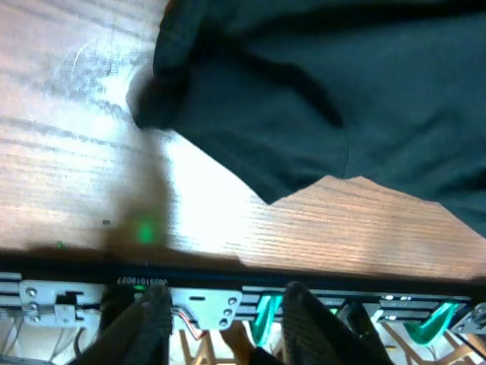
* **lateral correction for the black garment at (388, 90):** Right 4.6 in
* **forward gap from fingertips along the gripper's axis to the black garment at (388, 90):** 6.8 in
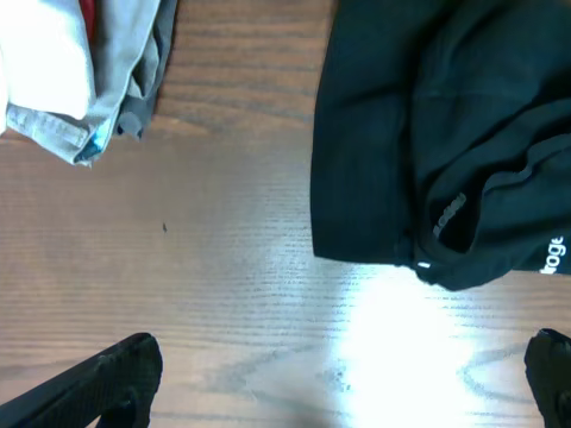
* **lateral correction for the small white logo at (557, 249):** Right 6.2 in
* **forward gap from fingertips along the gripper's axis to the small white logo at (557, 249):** 6.8 in
